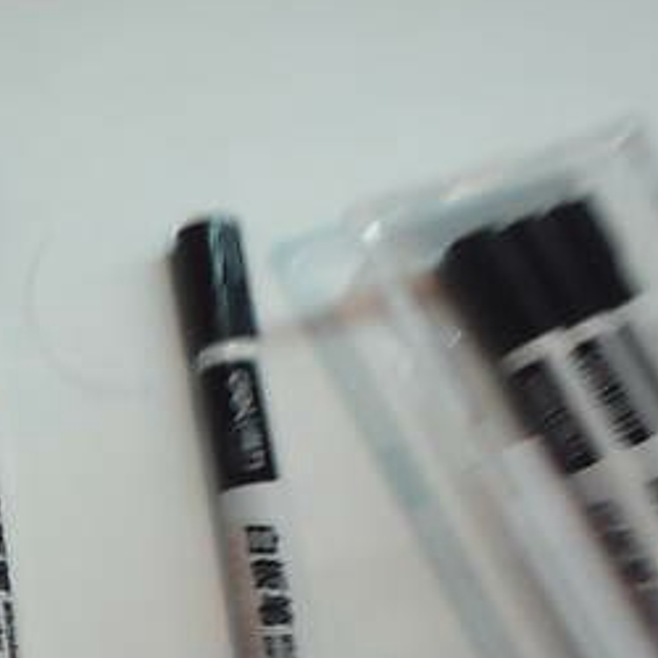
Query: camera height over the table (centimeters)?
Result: 23.1 centimetres
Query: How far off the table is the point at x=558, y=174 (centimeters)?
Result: 2.2 centimetres
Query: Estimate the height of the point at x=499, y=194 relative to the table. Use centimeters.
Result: 2.0 centimetres
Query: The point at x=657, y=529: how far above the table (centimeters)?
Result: 1.6 centimetres
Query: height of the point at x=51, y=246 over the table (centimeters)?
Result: 0.0 centimetres
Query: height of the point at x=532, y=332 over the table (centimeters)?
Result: 1.7 centimetres
